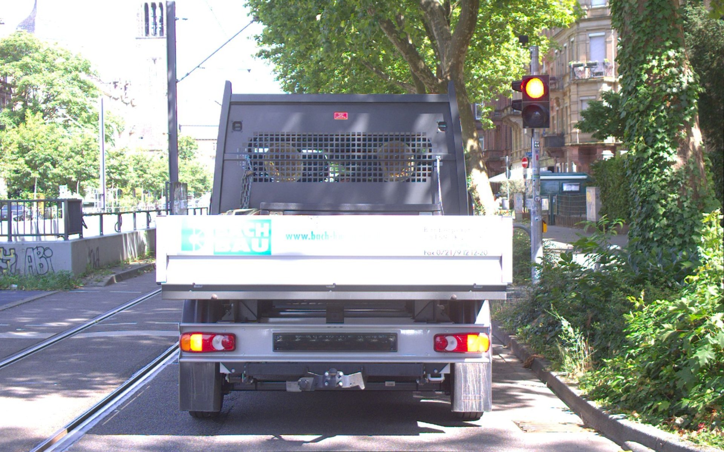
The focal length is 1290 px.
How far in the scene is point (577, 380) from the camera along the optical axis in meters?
10.1

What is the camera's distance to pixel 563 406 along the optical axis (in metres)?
9.45

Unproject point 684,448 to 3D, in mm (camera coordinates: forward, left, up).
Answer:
(7243, -1819, -1267)

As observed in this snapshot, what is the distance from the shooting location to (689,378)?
817 cm

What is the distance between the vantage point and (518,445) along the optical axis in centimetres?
795

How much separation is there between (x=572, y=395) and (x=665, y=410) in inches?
65.3

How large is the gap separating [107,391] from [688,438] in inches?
183

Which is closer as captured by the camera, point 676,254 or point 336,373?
point 336,373

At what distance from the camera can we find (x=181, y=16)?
1445 inches

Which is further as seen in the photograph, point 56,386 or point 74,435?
point 56,386

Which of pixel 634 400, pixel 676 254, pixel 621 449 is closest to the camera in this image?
pixel 621 449

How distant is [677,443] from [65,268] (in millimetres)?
16309

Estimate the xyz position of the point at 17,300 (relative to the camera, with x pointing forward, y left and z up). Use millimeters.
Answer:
(18826, 4977, -1145)

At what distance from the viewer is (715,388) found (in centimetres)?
773

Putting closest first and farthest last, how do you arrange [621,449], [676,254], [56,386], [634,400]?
[621,449] → [634,400] → [56,386] → [676,254]

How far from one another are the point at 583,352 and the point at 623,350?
111 cm

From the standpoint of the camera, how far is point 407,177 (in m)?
10.1

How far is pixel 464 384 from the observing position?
27.2 ft

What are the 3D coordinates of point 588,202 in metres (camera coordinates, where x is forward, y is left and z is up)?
(53.80, -9.55, 0.80)

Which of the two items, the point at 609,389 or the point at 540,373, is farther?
the point at 540,373

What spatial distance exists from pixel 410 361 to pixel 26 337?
7300 millimetres

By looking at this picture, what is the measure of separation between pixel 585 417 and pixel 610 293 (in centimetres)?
287

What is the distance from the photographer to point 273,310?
9.28 m
